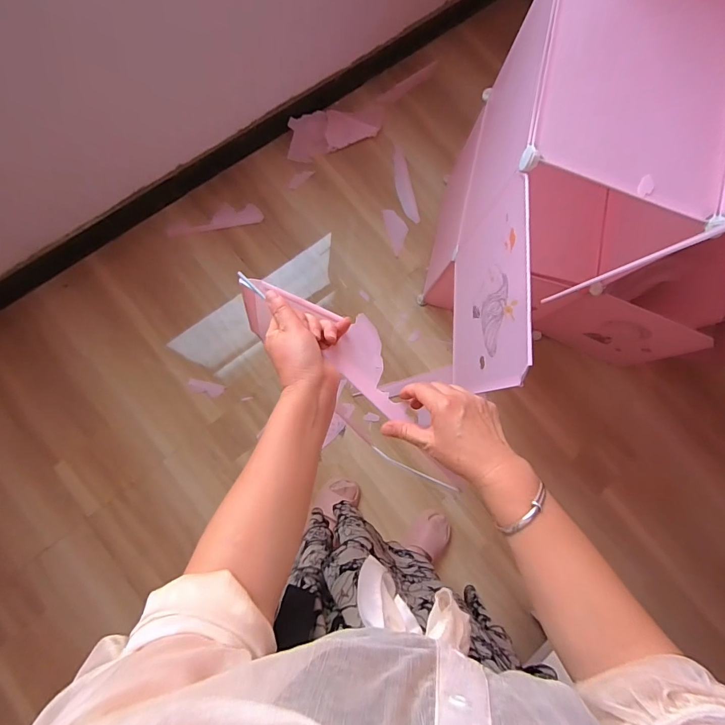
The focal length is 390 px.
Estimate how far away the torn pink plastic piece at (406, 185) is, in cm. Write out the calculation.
Edge pixels: (395, 147), (414, 223)
Actual span ≈ 27.4 cm
Span in the image = √((414 − 395)² + (223 − 147)²) = 78 px
Distance from the camera = focal length × actual span ÷ span in the image = 390 × 27.4 ÷ 78 = 137.0 cm
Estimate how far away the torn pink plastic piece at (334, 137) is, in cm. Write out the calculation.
Edge pixels: (289, 144), (381, 117)
Actual span ≈ 33.0 cm
Span in the image = √((381 − 289)² + (144 − 117)²) = 96 px
Distance from the camera = focal length × actual span ÷ span in the image = 390 × 33.0 ÷ 96 = 134.1 cm
